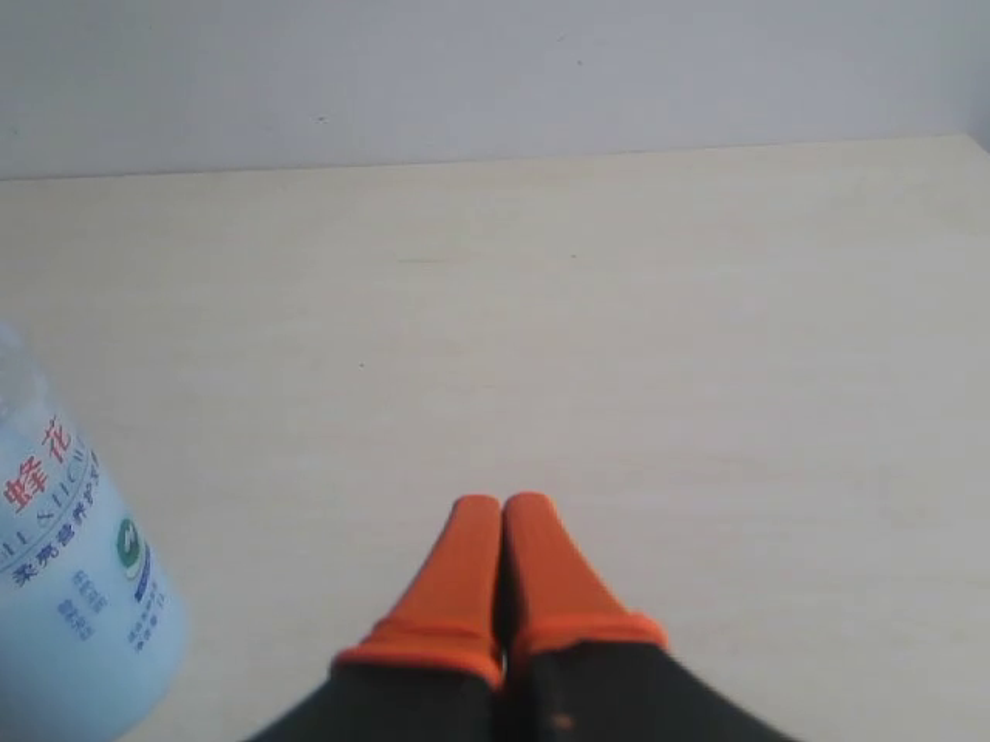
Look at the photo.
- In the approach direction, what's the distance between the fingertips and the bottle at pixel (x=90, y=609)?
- Roughly 122 mm.
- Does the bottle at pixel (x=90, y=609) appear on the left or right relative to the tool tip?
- Easy: left.
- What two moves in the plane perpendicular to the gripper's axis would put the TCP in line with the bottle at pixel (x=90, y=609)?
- Move the gripper 142 mm to the left and 110 mm down.
